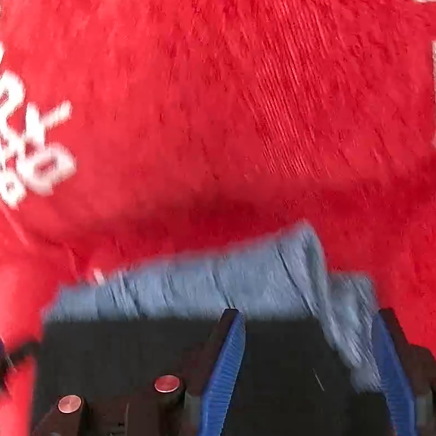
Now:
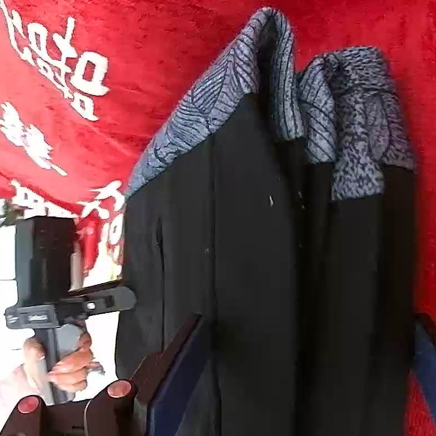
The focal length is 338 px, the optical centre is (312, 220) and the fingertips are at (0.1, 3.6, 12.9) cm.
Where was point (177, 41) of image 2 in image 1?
[168, 190]
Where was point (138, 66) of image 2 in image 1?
[108, 192]
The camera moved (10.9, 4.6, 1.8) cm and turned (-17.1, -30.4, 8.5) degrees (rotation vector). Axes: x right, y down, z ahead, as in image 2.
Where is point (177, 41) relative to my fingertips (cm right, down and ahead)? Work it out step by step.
Same point in image 1: (168, 190)
Lens distortion: too large to triangulate
Depth by eye ≈ 20.0 cm
Right of the camera ≈ -9.5 cm
Down from the camera ≈ -12.5 cm
Offset = (right, down, depth) − fingertips = (-9.5, -12.5, 20.0) − (0.1, 3.6, 12.9) = (-9.6, -16.1, 7.1) cm
If I closed now, would that point be between the fingertips? no
